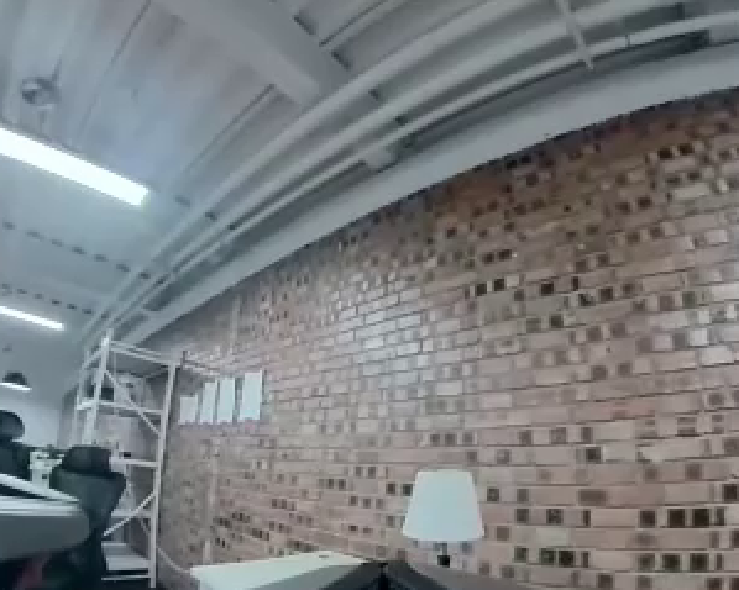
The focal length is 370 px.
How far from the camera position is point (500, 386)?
1159 millimetres

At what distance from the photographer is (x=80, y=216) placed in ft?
9.648

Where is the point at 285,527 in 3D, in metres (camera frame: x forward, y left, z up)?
(1.520, 0.415, -1.080)

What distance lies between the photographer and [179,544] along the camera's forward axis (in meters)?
2.087

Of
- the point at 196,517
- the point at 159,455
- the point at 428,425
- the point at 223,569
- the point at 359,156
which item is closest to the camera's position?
the point at 223,569

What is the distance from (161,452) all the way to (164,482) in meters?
0.242

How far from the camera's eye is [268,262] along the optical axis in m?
2.486

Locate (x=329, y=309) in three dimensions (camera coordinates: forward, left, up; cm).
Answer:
(188.4, 19.8, -7.1)

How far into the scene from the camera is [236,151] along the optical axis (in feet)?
7.927

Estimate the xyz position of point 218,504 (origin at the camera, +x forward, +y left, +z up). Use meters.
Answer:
(1.923, 0.933, -1.222)

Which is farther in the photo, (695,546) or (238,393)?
(238,393)

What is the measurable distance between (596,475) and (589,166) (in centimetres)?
107.9

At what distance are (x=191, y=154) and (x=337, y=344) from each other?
1.720 metres

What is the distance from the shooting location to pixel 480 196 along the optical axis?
5.059 ft

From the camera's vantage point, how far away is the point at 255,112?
2.116m

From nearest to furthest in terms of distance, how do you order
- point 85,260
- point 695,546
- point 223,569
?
1. point 695,546
2. point 223,569
3. point 85,260

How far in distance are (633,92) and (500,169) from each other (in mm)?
627

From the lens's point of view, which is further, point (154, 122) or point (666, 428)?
point (154, 122)

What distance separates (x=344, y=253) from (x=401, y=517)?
131.8 cm

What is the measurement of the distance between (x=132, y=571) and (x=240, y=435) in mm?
1670

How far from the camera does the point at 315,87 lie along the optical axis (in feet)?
5.518

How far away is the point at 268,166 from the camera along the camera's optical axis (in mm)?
2391
